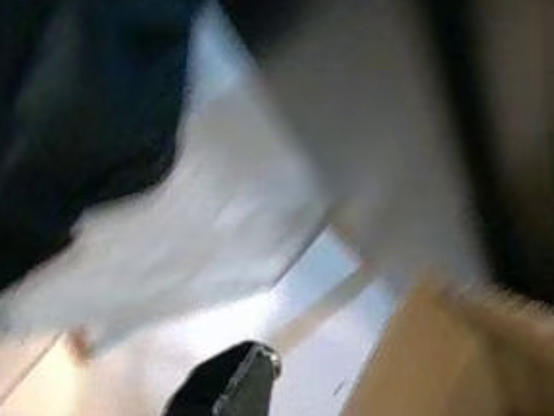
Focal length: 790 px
depth margin point column 147, row 347 over point column 247, row 230 ... 11.6 inches
true distance point column 185, row 239 to point column 247, row 230 ... 1.9 inches
farther object (point column 362, row 301 | point column 195, row 226) ... Point column 362, row 301
far object point column 185, row 239 vs point column 143, row 357 ... Point column 143, row 357
estimated depth of point column 162, row 266 ... 23.9 inches
